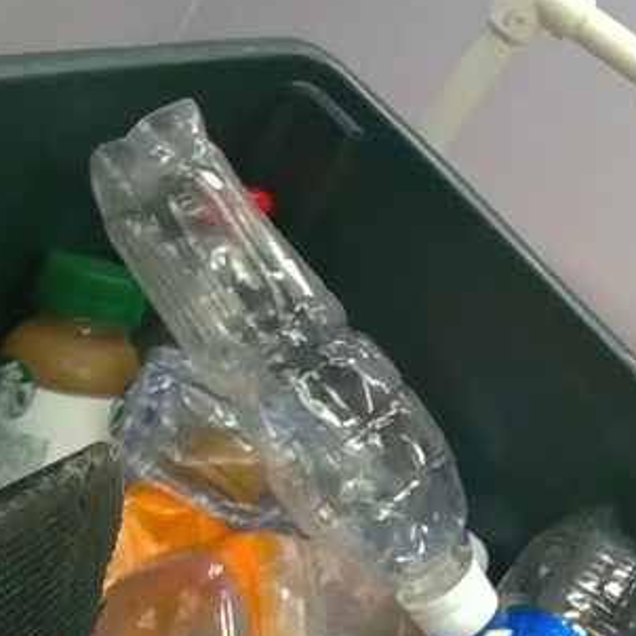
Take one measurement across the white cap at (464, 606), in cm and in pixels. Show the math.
Real size ~ 3.0 cm
Endpoints: (424, 633), (493, 587)
Apparent size = sqrt((493 - 424)**2 + (633 - 587)**2) = 83 px
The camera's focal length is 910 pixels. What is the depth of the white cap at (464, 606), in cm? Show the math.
Depth = focal length * real size / apparent size = 910 * 3.0 / 83 = 32.9 cm
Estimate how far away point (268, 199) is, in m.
0.42
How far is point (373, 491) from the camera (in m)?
0.32
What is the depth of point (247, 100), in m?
0.39
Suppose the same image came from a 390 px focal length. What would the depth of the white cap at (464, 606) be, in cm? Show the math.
Depth = focal length * real size / apparent size = 390 * 3.0 / 83 = 14.1 cm
